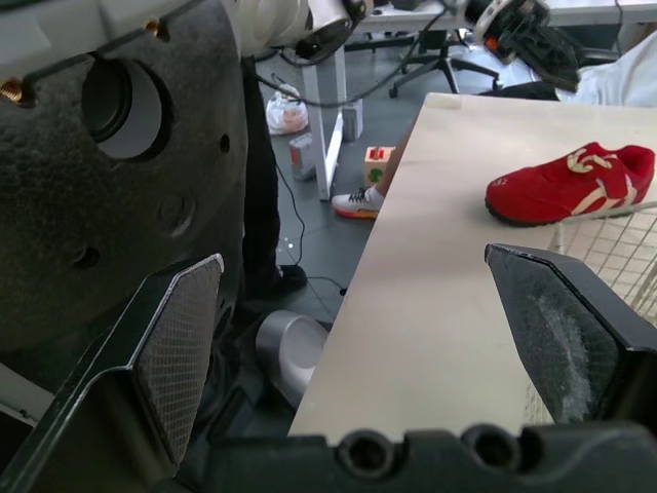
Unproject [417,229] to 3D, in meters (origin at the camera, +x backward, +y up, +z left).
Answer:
(-0.455, 0.020, -0.104)

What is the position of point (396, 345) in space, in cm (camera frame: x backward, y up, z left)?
(-34.8, -8.5, -6.2)

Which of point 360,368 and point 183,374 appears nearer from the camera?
point 183,374

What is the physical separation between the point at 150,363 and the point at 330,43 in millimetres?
458

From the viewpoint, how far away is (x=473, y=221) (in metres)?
0.457

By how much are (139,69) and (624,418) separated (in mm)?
223

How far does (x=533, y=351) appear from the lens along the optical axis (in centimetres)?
8.3

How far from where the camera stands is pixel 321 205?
5.303 ft

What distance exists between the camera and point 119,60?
184 mm

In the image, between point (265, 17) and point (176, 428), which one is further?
point (265, 17)

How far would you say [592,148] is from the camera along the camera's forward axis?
0.414 meters

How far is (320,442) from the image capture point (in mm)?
50

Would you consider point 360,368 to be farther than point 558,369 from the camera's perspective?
Yes

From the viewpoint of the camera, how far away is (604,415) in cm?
6.3

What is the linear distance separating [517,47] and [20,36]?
427 mm

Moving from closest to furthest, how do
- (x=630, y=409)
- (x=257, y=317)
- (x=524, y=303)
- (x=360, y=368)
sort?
(x=630, y=409) < (x=524, y=303) < (x=360, y=368) < (x=257, y=317)

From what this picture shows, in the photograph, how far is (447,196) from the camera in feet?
1.610

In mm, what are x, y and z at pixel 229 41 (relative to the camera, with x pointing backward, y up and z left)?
(-247, 127, 59)

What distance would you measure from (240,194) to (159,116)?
0.104 m

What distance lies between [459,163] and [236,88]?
0.362 m

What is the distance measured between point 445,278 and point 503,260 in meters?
0.313

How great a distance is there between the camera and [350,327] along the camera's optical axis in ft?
1.208

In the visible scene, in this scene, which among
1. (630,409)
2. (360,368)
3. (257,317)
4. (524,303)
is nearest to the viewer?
(630,409)
